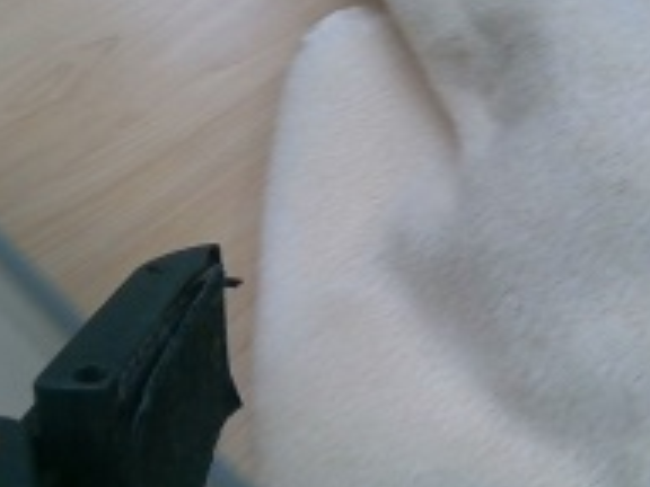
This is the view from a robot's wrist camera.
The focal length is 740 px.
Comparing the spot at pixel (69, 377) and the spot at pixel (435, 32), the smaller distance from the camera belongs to the spot at pixel (69, 377).
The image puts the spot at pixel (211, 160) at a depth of 31 centimetres.
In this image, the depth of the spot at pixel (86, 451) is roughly 7 centimetres.
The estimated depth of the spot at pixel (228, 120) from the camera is 32 centimetres.
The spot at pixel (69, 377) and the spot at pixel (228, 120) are 26 centimetres apart.
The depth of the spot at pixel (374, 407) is 24 centimetres.
